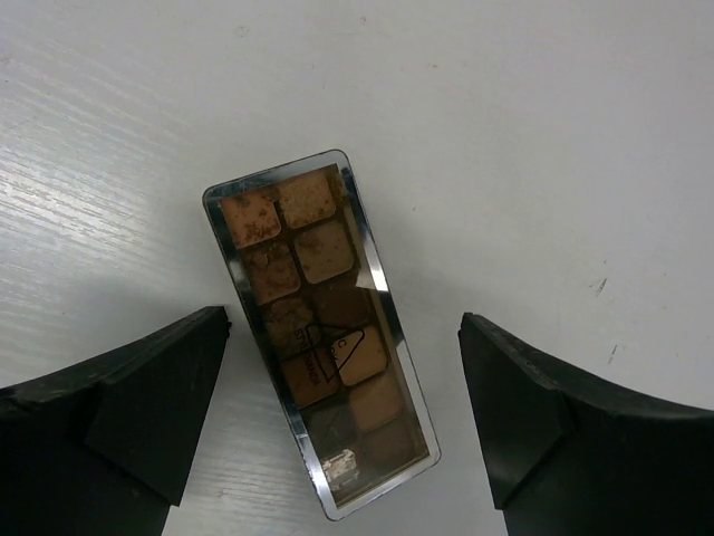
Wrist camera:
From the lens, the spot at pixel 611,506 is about 65 mm away.
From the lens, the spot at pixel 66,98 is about 131 mm away.
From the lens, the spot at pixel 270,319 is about 150 mm away.
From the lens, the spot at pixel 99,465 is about 80 mm away.
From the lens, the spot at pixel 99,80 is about 134 mm away.
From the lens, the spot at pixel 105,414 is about 81 mm away.
